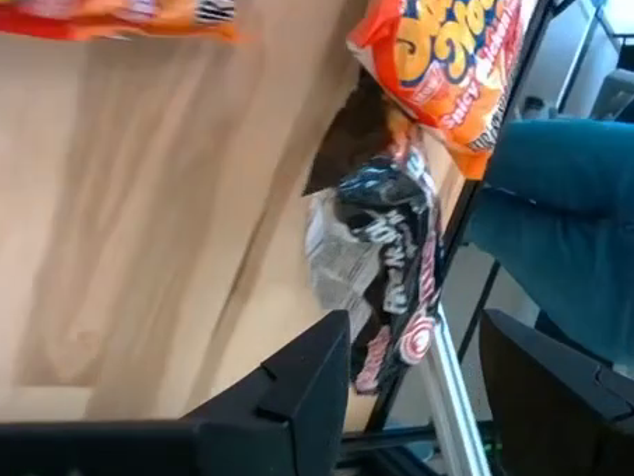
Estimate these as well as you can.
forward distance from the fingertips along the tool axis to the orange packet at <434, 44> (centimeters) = 13.4
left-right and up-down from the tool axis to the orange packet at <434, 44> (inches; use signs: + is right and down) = [0.7, -3.0]
